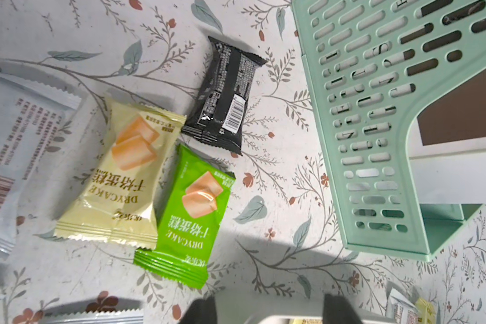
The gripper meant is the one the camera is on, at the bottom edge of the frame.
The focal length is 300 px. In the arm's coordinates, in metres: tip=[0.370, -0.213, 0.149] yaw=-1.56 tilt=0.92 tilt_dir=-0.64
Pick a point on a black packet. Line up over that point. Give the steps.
Black packet: pixel (225, 100)
Going straight down, the gripper lands at: (145, 264)
Gap right in the picture ≈ 0.048 m
Gap up in the picture ≈ 0.109 m
Picture right, in the arm's axes = (cos(yaw), sin(yaw)) = (cos(-1.56), sin(-1.56)) = (0.011, -1.000)
Picture up, in the arm's axes = (-sin(yaw), cos(yaw)) = (1.000, 0.011)
Move = gap right × picture right + gap up × picture up = 0.048 × (0.011, -1.000) + 0.109 × (1.000, 0.011) = (0.110, -0.047) m
Goal = tip + move = (0.370, -0.213) + (0.110, -0.047) = (0.480, -0.260) m
Distance to move = √(0.110² + (-0.047)²) = 0.120 m
Lined up before the move (within 0.02 m)? 0.120 ≥ 0.02, so no
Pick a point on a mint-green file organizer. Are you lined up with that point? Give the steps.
Mint-green file organizer: pixel (370, 84)
Going straight down, the gripper lands at: (145, 264)
Gap right in the picture ≈ 0.163 m
Gap up in the picture ≈ 0.133 m
Picture right, in the arm's axes = (cos(yaw), sin(yaw)) = (cos(-1.56), sin(-1.56)) = (0.011, -1.000)
Picture up, in the arm's axes = (-sin(yaw), cos(yaw)) = (1.000, 0.011)
Move = gap right × picture right + gap up × picture up = 0.163 × (0.011, -1.000) + 0.133 × (1.000, 0.011) = (0.135, -0.162) m
Goal = tip + move = (0.370, -0.213) + (0.135, -0.162) = (0.505, -0.375) m
Distance to move = √(0.135² + (-0.162)²) = 0.211 m
Lined up (within 0.02 m)? 0.211 ≥ 0.02, so no
